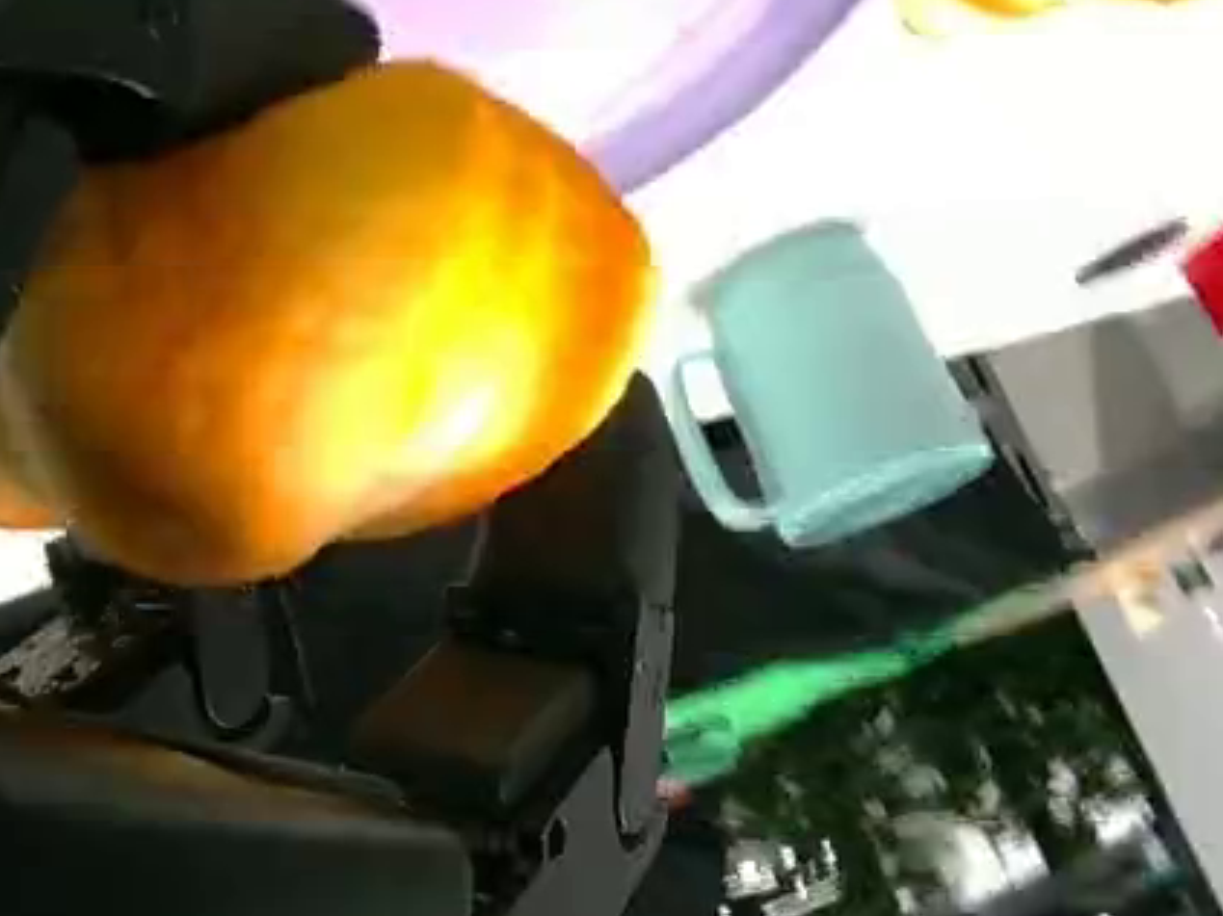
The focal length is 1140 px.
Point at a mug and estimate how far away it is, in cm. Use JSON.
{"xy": [860, 429], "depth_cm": 38.9}
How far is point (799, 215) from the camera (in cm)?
38.7
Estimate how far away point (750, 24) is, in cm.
24.9
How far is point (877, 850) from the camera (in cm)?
408.8
